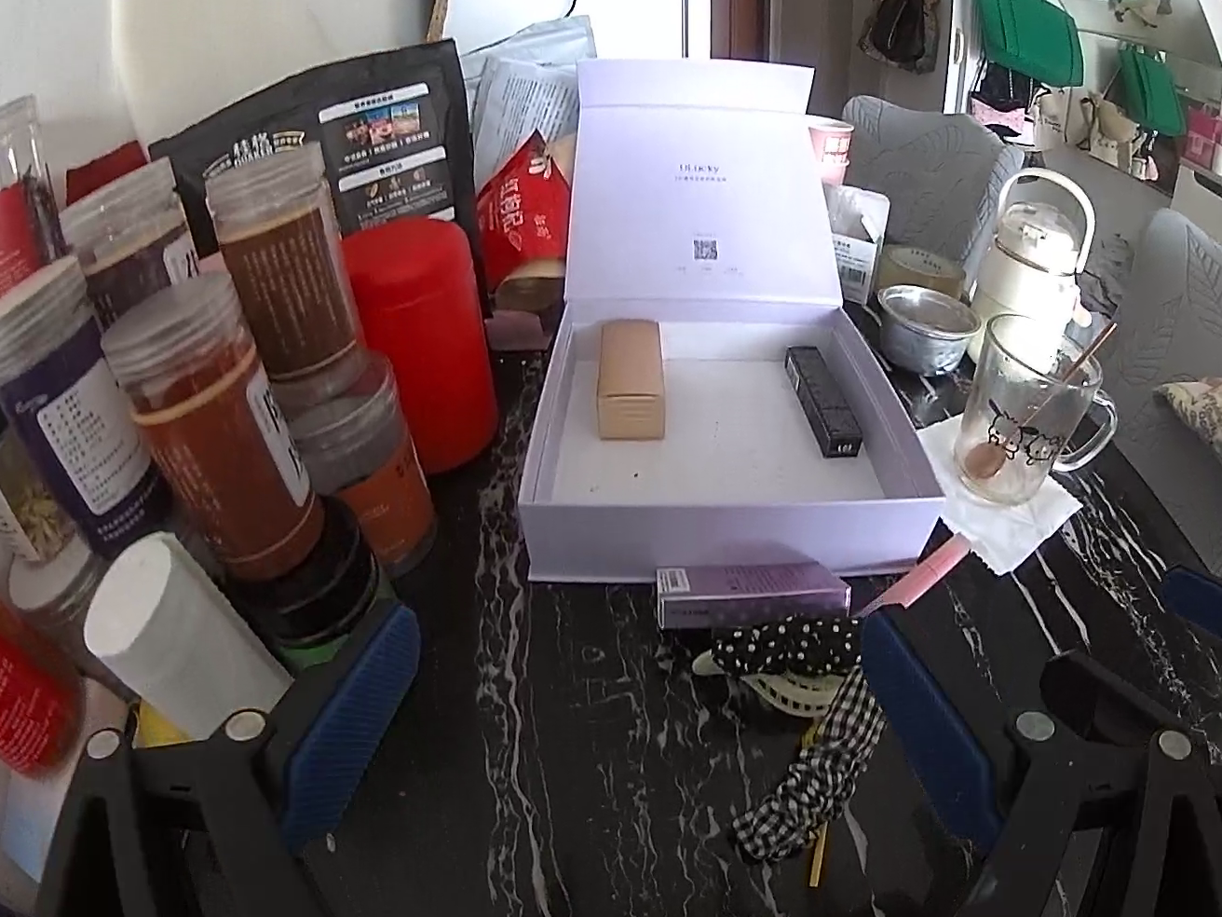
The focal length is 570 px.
the polka-dot hair clip is the destination; in depth from the camera, the white kettle goes closer
Camera depth of the tan carton at pixel (631, 390) relative to the purple slim box at pixel (749, 595): farther.
The side of the image the pink tube must move toward to reach the open lavender gift box at pixel (730, 534) is the left.
Toward the purple slim box at pixel (749, 595), the slim black box at pixel (819, 399) needs a camera-frame move of 8.0 cm left, 10.0 cm down and 14.6 cm back.
For the pink tube to get to the red canister, it must be dragged across the image to the left.
For the white kettle at pixel (1033, 259) to end up where the red canister at pixel (418, 343) is, the camera-frame move is 45.7 cm left, 9.7 cm down and 6.9 cm back.
With the slim black box at pixel (819, 399) as the reference, the tan carton at pixel (631, 390) lies to the left in the picture.
